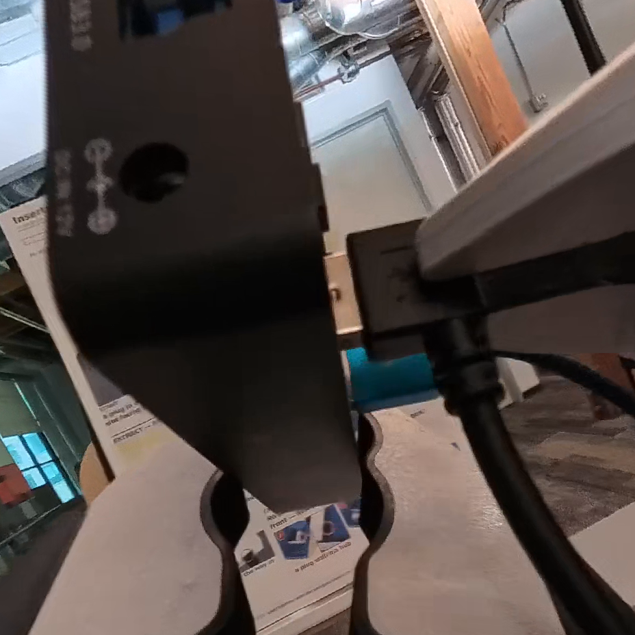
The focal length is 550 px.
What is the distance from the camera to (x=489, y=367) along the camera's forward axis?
68mm

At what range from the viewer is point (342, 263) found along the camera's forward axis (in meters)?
0.078

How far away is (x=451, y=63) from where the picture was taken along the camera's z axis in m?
3.140

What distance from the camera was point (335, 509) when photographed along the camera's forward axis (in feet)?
1.407

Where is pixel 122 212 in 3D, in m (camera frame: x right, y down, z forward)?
(-0.017, -0.008, 0.050)

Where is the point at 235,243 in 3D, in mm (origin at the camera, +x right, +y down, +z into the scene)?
(-7, -5, 48)

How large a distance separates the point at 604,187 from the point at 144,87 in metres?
0.045

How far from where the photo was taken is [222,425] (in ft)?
0.234

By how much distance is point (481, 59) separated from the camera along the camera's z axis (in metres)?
3.096

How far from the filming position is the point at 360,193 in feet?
14.520

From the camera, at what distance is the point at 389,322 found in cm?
7.0

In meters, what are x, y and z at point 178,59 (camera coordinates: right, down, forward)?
(-0.013, -0.023, 0.059)

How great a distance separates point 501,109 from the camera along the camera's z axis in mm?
3068
